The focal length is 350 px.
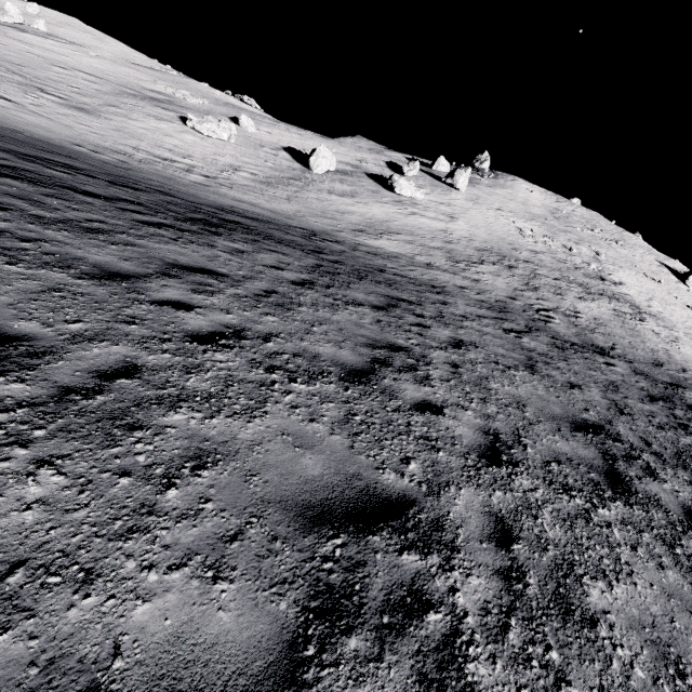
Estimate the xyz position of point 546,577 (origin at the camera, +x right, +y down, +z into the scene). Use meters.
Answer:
(1.78, 2.06, 3.07)

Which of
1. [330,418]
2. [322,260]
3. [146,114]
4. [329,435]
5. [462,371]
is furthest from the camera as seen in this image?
[146,114]

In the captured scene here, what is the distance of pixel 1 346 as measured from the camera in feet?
10.7

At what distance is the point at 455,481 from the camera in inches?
150

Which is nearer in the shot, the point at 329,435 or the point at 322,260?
the point at 329,435

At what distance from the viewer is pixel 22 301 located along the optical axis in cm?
400

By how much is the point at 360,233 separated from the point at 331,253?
7649mm

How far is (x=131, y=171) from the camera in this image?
15.7 meters

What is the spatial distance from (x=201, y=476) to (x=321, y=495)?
39.7 inches

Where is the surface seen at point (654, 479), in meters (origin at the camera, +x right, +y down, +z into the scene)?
(5.03, 2.18, 5.64)

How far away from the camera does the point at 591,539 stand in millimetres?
3764

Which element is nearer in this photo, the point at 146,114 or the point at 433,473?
the point at 433,473

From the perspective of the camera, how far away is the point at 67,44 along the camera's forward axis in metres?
35.5

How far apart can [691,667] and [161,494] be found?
4394 mm

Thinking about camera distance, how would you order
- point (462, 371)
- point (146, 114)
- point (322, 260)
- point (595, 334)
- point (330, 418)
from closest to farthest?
point (330, 418)
point (462, 371)
point (322, 260)
point (595, 334)
point (146, 114)

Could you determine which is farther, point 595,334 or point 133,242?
point 595,334

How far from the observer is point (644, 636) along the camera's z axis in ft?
9.48

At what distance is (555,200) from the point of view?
5706 centimetres

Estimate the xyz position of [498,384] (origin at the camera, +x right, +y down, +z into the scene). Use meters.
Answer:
(3.12, 0.78, 7.05)

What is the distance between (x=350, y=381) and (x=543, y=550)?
9.52 ft

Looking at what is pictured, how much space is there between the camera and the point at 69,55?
1293 inches

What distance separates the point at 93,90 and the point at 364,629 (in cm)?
3761

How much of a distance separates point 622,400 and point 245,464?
10.1 m
